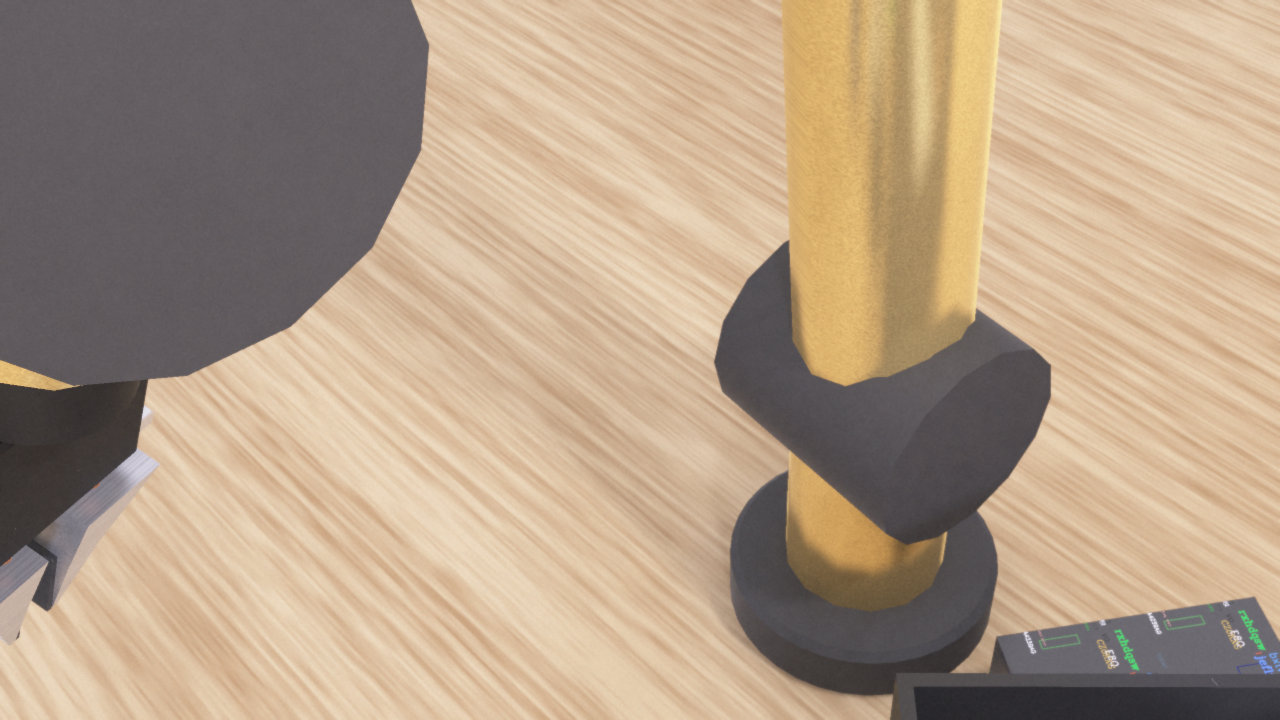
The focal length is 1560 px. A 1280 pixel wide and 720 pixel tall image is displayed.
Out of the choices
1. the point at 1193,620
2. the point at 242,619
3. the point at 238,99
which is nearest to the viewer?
the point at 238,99

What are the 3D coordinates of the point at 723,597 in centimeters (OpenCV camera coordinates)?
(4.4, 12.6, 82.6)

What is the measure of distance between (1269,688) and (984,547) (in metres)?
0.232

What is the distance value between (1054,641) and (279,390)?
0.486 metres

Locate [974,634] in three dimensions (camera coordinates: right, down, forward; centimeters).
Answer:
(16.7, 13.7, 77.8)

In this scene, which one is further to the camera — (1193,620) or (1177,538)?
(1177,538)

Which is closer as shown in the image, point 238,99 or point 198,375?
point 238,99

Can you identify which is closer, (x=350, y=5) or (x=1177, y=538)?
(x=350, y=5)

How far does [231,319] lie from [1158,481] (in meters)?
0.678

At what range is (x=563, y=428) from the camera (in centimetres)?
92.0

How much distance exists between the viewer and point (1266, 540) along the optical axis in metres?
0.840

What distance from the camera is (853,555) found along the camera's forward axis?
2.449 feet

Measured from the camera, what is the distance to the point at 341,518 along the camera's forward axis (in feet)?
2.873

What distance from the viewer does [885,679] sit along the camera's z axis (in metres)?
0.765

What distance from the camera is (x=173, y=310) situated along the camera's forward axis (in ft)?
0.989

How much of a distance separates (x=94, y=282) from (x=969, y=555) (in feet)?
1.924

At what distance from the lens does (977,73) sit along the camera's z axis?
1.838 feet

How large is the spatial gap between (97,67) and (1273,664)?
609 mm

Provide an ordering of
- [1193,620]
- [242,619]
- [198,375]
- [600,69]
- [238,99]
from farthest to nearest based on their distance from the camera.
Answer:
1. [600,69]
2. [198,375]
3. [242,619]
4. [1193,620]
5. [238,99]

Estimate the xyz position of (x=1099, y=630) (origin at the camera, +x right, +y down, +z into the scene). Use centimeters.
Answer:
(21.2, 12.5, 72.0)

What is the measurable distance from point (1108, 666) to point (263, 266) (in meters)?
0.515

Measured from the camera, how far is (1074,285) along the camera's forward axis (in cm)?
99.4

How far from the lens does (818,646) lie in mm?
760
